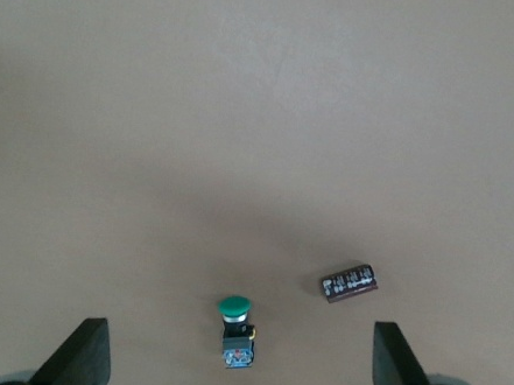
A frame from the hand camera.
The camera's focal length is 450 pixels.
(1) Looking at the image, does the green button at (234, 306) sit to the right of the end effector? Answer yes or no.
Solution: No.
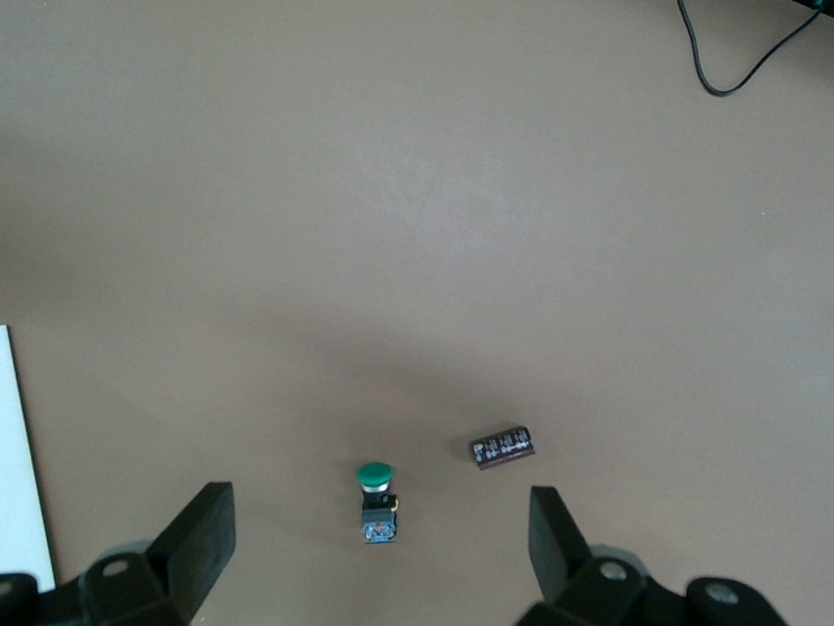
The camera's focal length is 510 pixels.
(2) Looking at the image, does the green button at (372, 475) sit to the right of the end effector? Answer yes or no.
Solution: No.
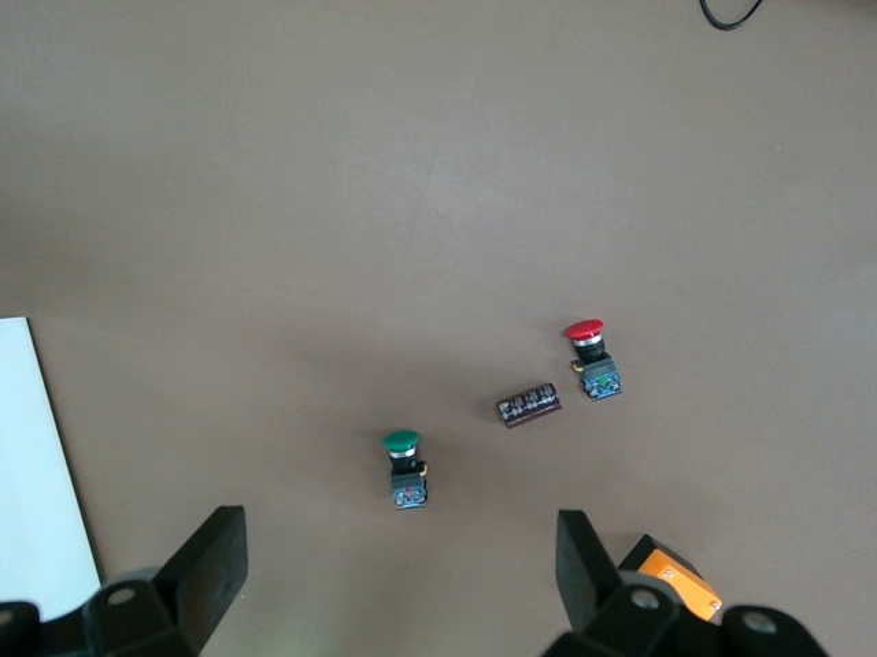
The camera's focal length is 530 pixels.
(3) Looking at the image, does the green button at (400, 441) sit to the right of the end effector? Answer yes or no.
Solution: No.
